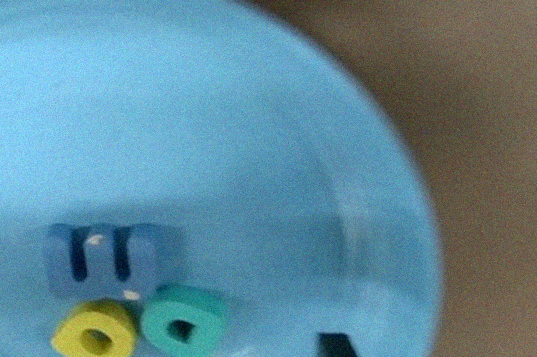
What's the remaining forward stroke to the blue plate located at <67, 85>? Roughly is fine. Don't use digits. thirty-two millimetres
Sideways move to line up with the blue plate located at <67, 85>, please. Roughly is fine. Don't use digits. twenty-five millimetres left
